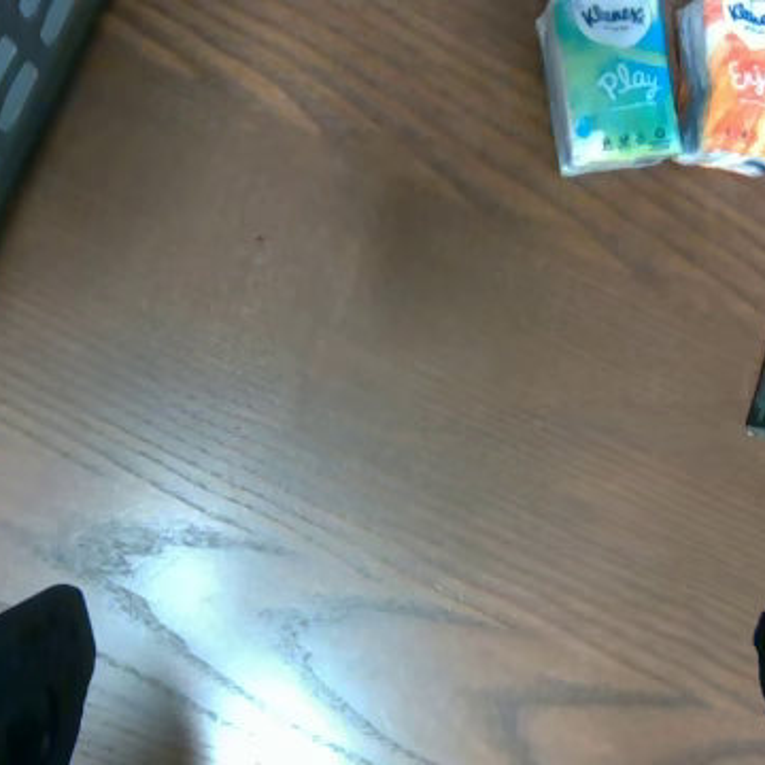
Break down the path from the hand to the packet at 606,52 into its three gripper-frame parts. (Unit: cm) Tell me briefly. Approximately 8.1 cm right, 7.1 cm up and 26.2 cm forward.
